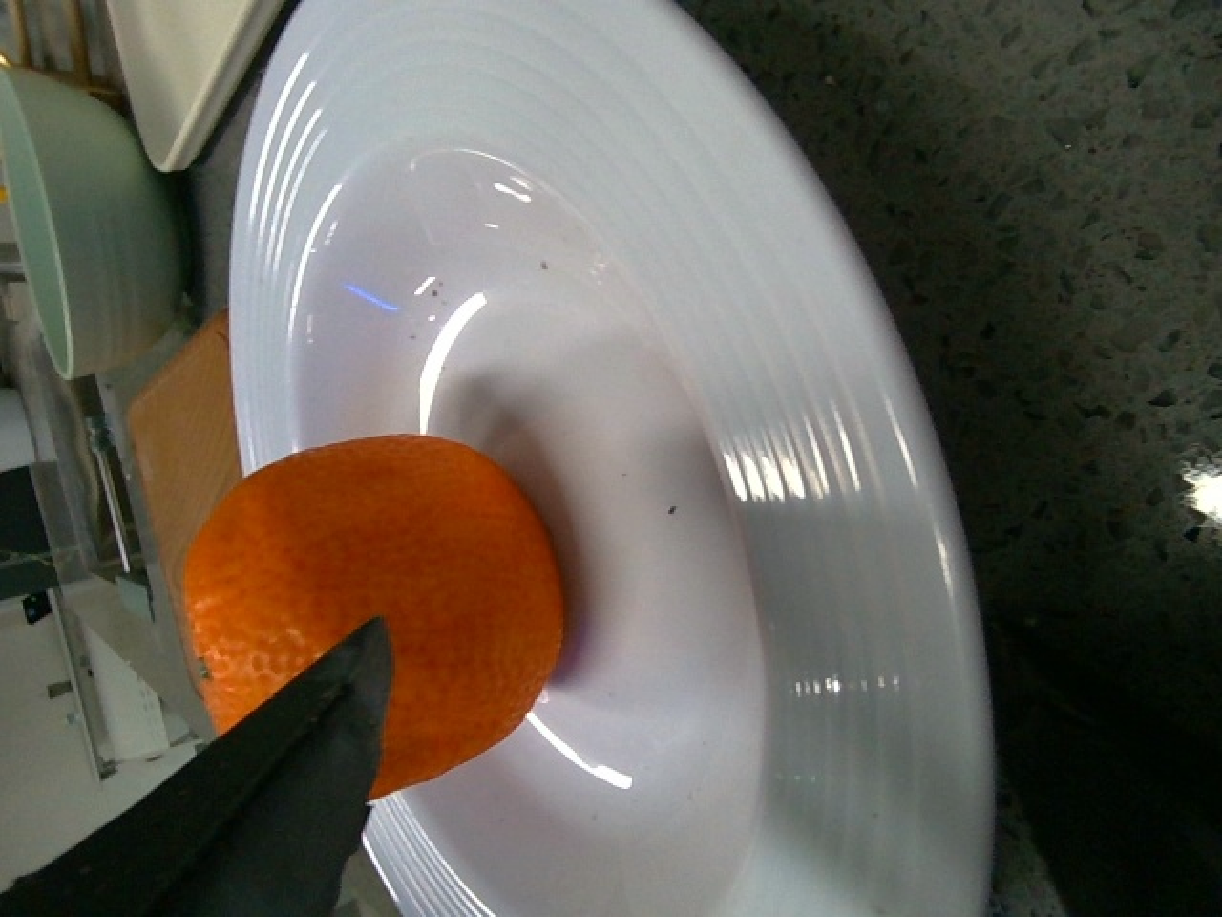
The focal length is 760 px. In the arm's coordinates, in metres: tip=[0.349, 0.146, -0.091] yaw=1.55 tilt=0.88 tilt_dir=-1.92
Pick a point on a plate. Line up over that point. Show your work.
Plate: pixel (531, 234)
Where the gripper would land: (801, 581)
Offset right in the picture ≈ -0.055 m
Offset up in the picture ≈ 0.052 m
Picture right, in the arm's axes = (cos(yaw), sin(yaw)) = (cos(1.55), sin(1.55)) = (0.021, 1.000)
Picture up, in the arm's axes = (-sin(yaw), cos(yaw)) = (-1.000, 0.021)
Move = offset right * picture right + offset up * picture up = -0.055 * (0.021, 1.000) + 0.052 * (-1.000, 0.021) = (-0.053, -0.054) m
Target = tip + move = (0.349, 0.146) + (-0.053, -0.054) = (0.296, 0.092) m
Distance to move = sqrt((-0.053)^2 + (-0.054)^2) = 0.076 m
Lined up to begin with (within 0.02 m)? 0.076 >= 0.02, so no
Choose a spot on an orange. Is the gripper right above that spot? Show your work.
Orange: pixel (409, 530)
Where the gripper would land: (801, 581)
Offset right in the picture ≈ -0.058 m
Offset up in the picture ≈ 0.000 m
Picture right, in the arm's axes = (cos(yaw), sin(yaw)) = (cos(1.55), sin(1.55)) = (0.021, 1.000)
Picture up, in the arm's axes = (-sin(yaw), cos(yaw)) = (-1.000, 0.021)
Move = offset right * picture right + offset up * picture up = -0.058 * (0.021, 1.000) + 0.000 * (-1.000, 0.021) = (-0.001, -0.058) m
Target = tip + move = (0.349, 0.146) + (-0.001, -0.058) = (0.348, 0.088) m
Distance to move = sqrt((-0.001)^2 + (-0.058)^2) = 0.058 m
Lined up (within 0.02 m)? 0.058 >= 0.02, so no
